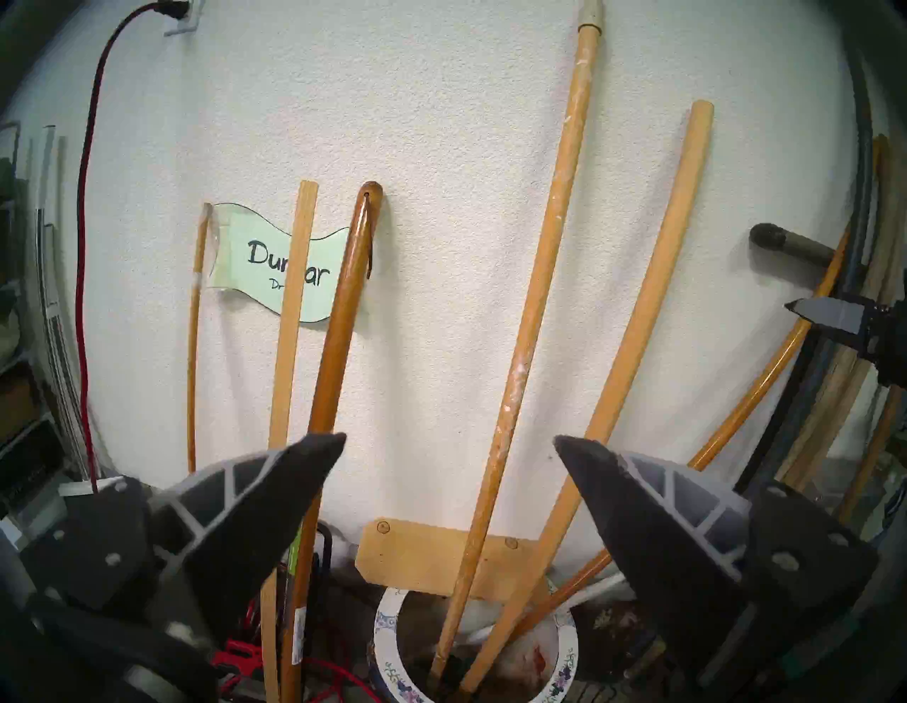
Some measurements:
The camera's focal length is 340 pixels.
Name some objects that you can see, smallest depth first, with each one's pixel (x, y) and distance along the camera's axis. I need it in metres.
1. wooden pole: [591, 25], 0.327 m
2. flat wooden stick: [296, 267], 0.362 m
3. flat wooden stick: [666, 251], 0.392 m
4. wooden pole: [351, 276], 0.415 m
5. white floral ceramic pot: [388, 673], 0.458 m
6. light green paper sign: [251, 258], 0.488 m
7. wooden board: [423, 558], 0.644 m
8. black hose: [320, 570], 0.660 m

